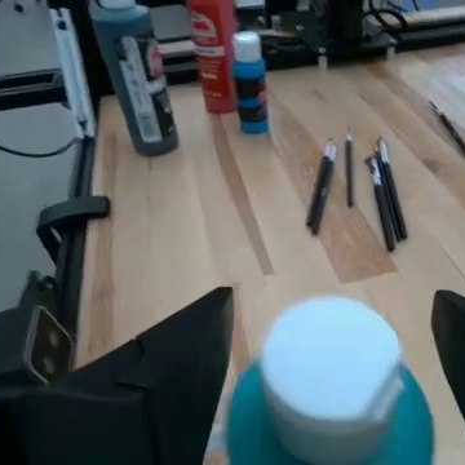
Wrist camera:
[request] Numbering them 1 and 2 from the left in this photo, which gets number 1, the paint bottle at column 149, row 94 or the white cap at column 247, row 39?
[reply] the paint bottle
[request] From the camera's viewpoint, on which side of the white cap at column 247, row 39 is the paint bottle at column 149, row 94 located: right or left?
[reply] left
